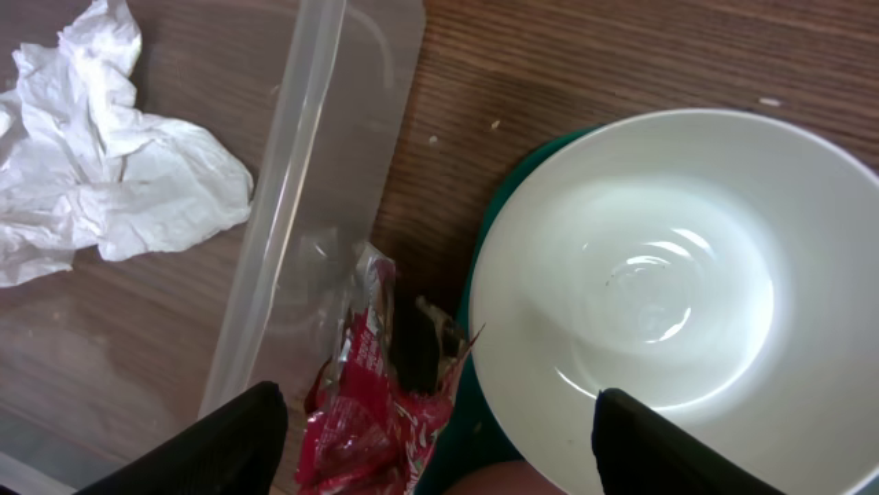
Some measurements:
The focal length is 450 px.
Check whether the napkin at x=124, y=183 sits less than 50 centimeters away from the jaw tips. yes
